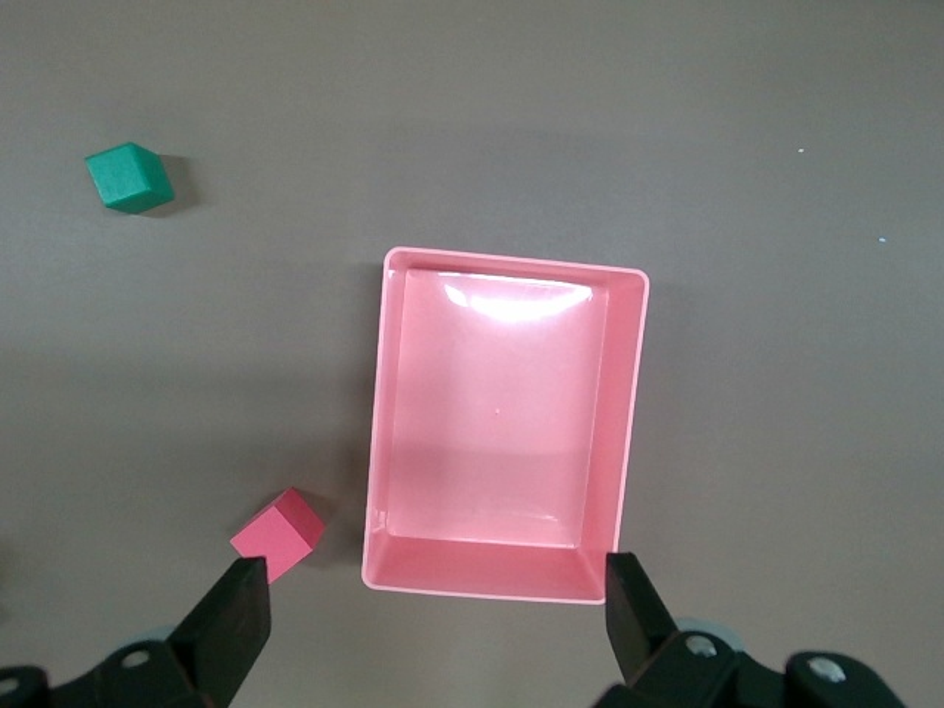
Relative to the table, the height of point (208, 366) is 0 inches.
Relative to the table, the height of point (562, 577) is 2 inches.
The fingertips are 18 inches off the table.
